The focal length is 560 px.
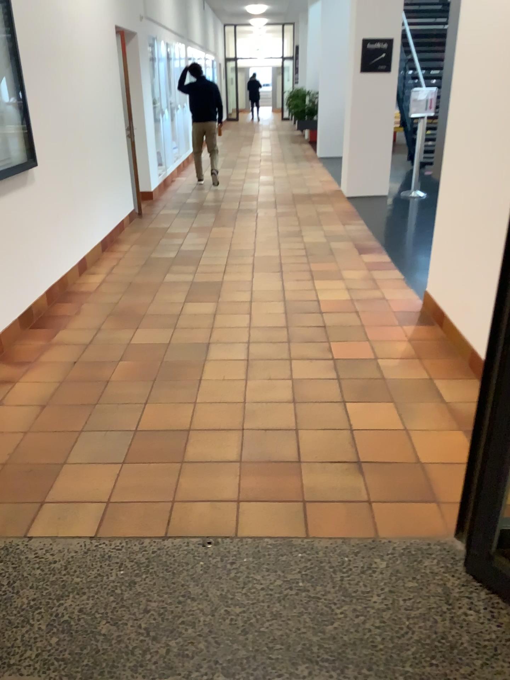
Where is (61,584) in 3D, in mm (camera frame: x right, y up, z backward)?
(-620, -810, -1812)

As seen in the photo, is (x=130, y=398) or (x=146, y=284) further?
(x=146, y=284)

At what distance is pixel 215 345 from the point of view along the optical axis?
137 inches

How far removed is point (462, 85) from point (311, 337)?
1741 mm

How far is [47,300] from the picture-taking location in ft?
14.0

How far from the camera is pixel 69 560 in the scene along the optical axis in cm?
190

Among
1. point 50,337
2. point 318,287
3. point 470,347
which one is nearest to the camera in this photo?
point 470,347

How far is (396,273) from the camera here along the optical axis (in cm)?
477

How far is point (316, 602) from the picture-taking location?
5.71 feet

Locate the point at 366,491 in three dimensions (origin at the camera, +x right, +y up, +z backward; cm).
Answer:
(44, -62, -220)

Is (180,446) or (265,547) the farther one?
(180,446)

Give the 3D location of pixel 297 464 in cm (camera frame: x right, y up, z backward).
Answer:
(18, -55, -236)

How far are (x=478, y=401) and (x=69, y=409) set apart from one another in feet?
6.39

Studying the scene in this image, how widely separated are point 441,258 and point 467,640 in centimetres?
256

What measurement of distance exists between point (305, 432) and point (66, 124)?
3.37 m

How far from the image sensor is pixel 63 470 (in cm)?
236

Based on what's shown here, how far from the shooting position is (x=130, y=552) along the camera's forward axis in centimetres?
193

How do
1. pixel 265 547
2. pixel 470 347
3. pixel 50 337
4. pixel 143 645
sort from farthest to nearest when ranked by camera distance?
pixel 50 337, pixel 470 347, pixel 265 547, pixel 143 645

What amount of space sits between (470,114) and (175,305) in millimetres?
2288

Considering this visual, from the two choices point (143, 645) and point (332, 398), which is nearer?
point (143, 645)

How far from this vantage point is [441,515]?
2078 millimetres

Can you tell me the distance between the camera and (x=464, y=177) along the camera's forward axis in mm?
3250

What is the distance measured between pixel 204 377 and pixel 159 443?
25.4 inches
